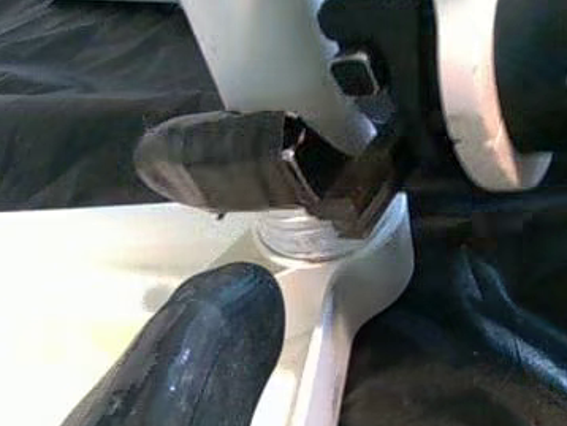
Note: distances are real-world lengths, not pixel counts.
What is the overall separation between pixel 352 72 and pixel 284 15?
29mm

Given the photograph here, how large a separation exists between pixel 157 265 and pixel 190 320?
15.6 centimetres

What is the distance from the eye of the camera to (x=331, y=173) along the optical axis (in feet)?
0.56

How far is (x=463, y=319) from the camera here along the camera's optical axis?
19.4 centimetres

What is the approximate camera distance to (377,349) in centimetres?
19.8

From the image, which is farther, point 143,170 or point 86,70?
point 86,70

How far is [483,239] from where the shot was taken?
215mm

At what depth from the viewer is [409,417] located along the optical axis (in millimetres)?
179

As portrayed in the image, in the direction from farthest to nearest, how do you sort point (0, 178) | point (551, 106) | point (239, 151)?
point (0, 178) > point (239, 151) > point (551, 106)

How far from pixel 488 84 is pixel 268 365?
2.97 inches

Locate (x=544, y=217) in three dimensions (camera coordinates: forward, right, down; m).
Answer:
(0.214, 0.090, 0.001)

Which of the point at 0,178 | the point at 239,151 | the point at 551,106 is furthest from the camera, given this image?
the point at 0,178

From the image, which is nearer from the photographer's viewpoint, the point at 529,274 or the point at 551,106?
the point at 551,106

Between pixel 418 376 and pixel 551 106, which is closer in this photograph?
pixel 551 106

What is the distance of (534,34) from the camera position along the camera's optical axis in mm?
125

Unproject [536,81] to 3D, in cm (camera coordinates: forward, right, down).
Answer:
(12.6, 5.1, -2.7)

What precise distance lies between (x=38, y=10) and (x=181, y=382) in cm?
46.1

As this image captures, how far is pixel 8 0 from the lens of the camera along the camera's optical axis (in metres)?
0.50

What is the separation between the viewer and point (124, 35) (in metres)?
0.41

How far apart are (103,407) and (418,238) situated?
0.17 m

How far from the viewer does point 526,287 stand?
196 millimetres

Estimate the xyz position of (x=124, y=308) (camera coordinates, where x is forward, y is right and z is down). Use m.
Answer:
(0.226, -0.053, 0.032)

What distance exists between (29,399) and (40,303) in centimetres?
4.0
